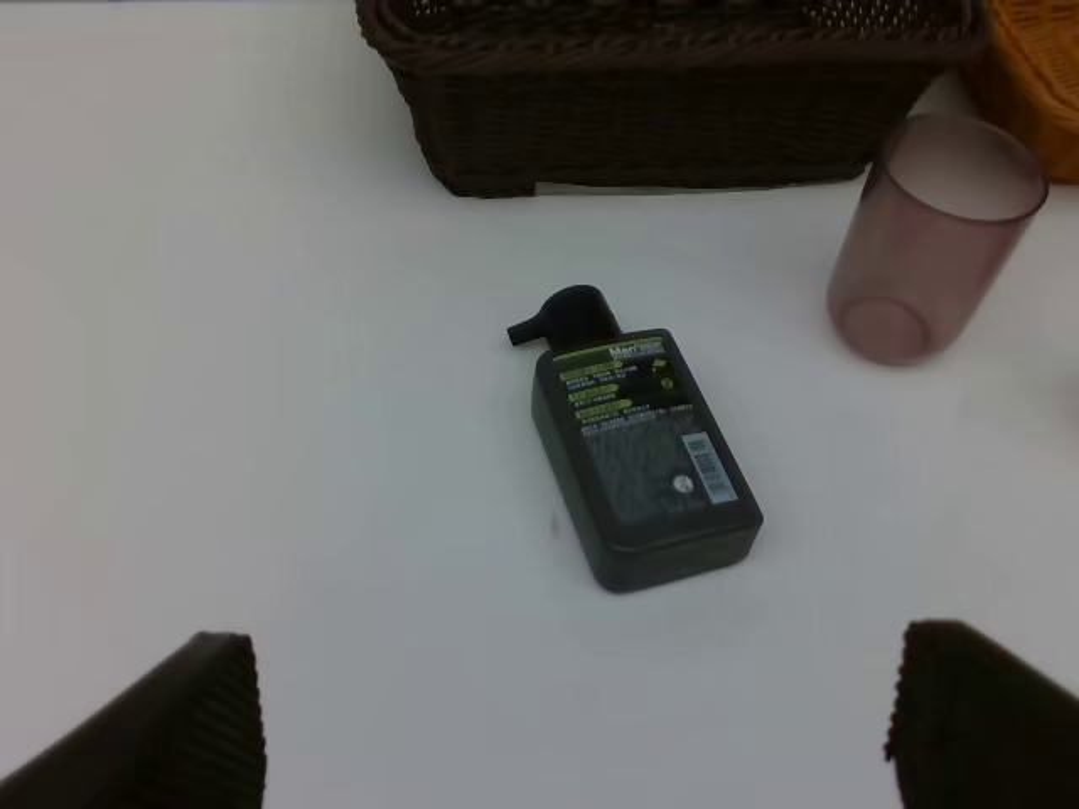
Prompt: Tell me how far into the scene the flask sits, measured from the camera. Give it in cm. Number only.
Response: 39.7

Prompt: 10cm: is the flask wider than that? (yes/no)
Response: No

